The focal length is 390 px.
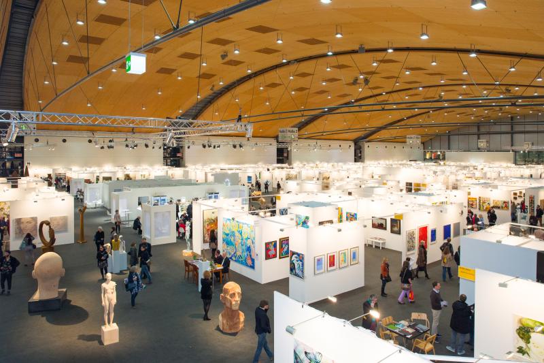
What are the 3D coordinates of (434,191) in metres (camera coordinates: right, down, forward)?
(7.93, 0.50, 18.86)

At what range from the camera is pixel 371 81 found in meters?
27.9

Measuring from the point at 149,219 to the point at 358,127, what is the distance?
3780cm

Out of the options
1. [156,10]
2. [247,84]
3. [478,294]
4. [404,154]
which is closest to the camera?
[478,294]

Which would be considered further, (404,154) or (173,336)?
(404,154)

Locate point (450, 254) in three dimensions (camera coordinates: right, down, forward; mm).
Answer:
(5269, 2148, 11430)

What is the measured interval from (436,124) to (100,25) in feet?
75.6

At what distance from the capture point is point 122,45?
57.1 ft

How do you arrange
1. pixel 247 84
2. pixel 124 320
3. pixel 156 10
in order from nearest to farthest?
pixel 124 320, pixel 156 10, pixel 247 84

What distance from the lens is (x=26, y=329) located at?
25.9 ft

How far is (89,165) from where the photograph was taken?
36.1m

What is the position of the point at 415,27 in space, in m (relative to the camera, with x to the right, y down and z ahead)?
(5.27, -5.63, 14.20)

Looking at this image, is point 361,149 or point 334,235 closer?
point 334,235

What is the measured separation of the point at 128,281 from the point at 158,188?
12.5 m

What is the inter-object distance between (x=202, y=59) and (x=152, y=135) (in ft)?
66.2

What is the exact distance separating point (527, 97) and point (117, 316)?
1609cm

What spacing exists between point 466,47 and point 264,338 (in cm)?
1592

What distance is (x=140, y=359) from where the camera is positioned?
6781 mm

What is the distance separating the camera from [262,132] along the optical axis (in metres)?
43.7

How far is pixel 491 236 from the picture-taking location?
345 inches

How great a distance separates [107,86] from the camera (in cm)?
2427

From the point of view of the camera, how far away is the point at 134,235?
17016mm

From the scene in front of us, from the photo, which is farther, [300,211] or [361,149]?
[361,149]
